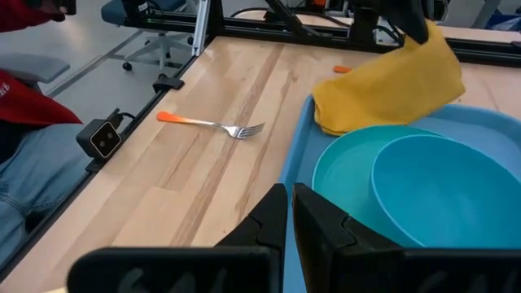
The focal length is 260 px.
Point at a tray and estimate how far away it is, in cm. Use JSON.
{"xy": [476, 126], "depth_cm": 43.1}
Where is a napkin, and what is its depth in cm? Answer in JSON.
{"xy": [400, 86], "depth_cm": 36.5}
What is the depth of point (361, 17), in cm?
58.0
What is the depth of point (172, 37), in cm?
228.3
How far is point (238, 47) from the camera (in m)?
0.652
